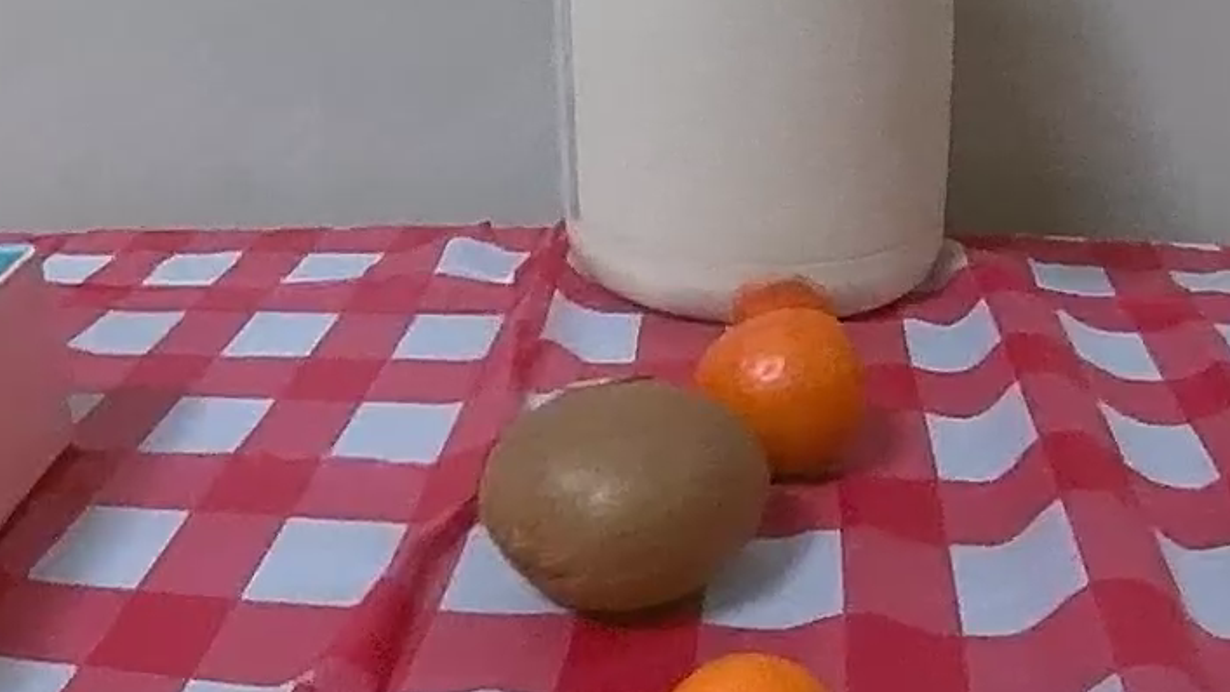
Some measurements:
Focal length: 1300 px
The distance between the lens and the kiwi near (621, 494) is 253 millimeters.
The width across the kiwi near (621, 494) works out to 53 millimeters.
